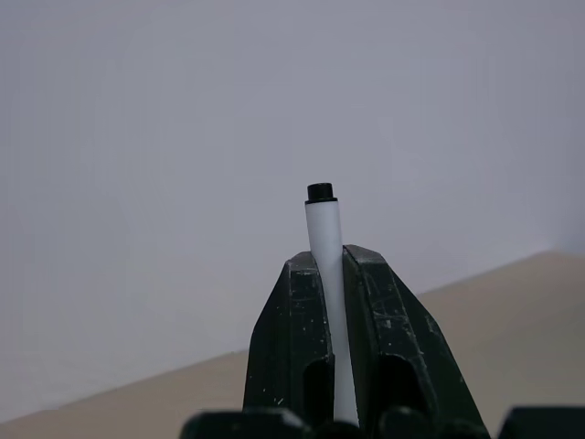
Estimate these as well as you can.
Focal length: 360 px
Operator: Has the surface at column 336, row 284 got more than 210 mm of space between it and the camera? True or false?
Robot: False
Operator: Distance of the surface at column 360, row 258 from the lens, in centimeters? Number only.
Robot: 8.4
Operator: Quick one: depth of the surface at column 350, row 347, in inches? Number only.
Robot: 3.4
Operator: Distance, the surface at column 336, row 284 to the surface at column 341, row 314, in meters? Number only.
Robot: 0.007
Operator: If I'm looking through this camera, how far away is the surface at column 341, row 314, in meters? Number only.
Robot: 0.091
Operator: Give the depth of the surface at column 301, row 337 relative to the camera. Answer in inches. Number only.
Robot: 2.5
